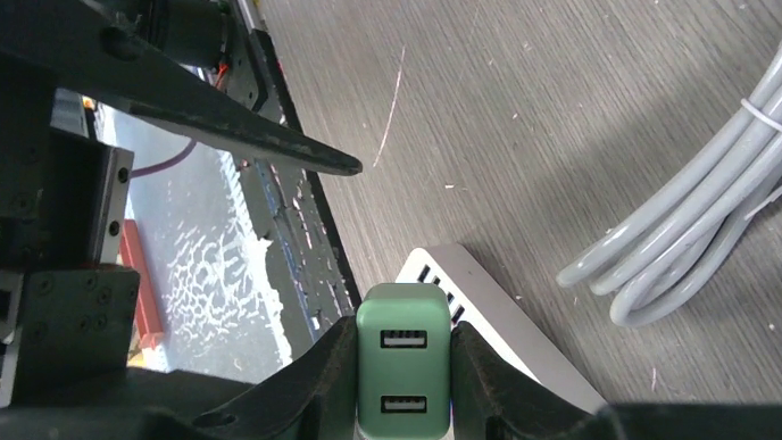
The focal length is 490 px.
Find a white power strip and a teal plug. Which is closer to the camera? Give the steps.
White power strip: pixel (441, 264), depth ≈ 26.3 cm
Teal plug: pixel (404, 309), depth ≈ 12.9 cm
Comparison: 12.9 < 26.3
Closer to the camera: teal plug
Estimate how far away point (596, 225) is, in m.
0.226
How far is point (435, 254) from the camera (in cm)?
26.8
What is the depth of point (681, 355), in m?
0.204
